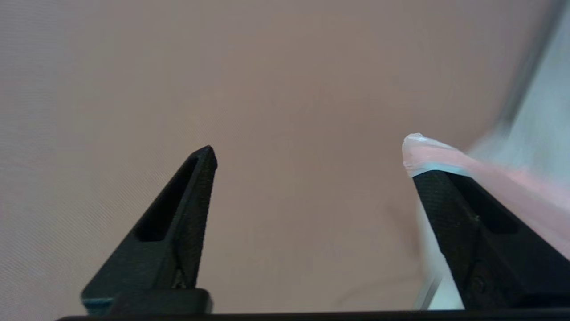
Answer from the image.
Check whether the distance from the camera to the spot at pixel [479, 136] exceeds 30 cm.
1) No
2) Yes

2

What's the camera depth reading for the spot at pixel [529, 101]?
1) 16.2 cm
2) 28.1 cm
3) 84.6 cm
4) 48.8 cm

4

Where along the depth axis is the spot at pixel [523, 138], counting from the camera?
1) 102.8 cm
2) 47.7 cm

2

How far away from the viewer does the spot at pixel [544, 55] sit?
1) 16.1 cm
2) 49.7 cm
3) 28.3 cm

2

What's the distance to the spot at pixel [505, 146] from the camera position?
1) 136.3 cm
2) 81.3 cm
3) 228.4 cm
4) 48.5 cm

4

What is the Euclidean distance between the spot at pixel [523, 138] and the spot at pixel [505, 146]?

2.9 cm

